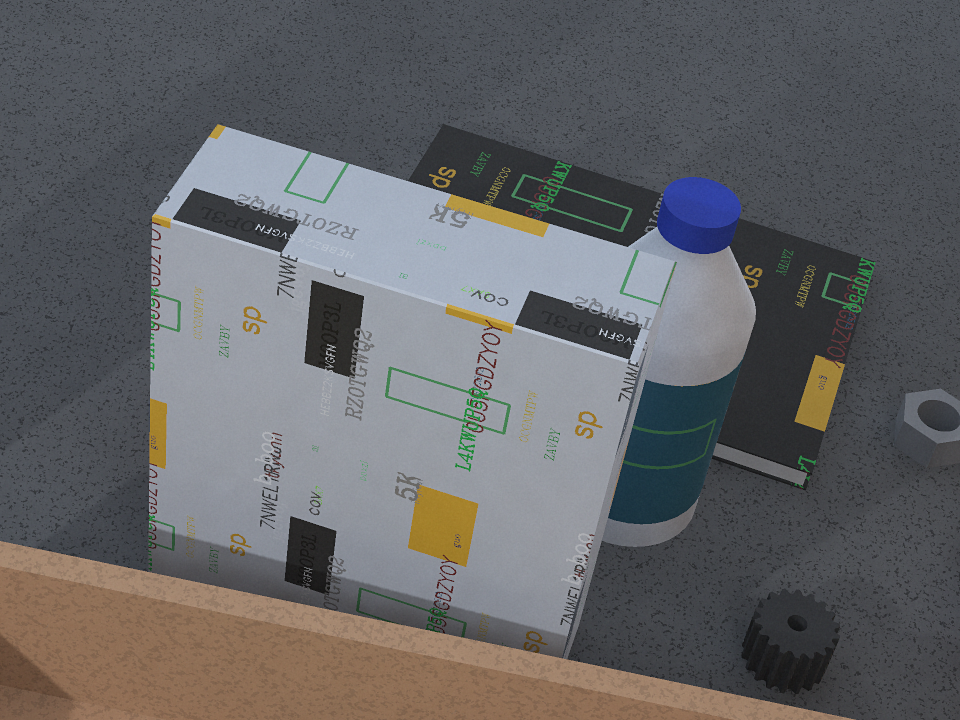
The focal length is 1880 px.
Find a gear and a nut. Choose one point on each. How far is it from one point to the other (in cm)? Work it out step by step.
Gear: at (790, 641), depth ≈ 75.0 cm
Nut: at (925, 437), depth ≈ 85.5 cm
Offset in the image plane ≈ 11.0 cm
Depth offset = 85.5 - 75.0 = 10.5 cm
Straight-line distance = sqrt(offset in the image plane^2 + depth offset^2) = sqrt(11.0^2 + 10.5^2) = 15.2 cm
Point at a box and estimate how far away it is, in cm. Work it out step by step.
Pixel: (387, 394)
Edge pixels: (151, 339), (621, 466)
Apparent size = sqrt((621 - 151)^2 + (466 - 339)^2) = 487 px
Real size ≈ 16.9 cm
Distance = focal length * real size / apparent size = 1880 * 16.9 / 487 = 65.2 cm
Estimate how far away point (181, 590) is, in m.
0.665
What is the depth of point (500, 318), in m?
0.601
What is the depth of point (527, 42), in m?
1.065
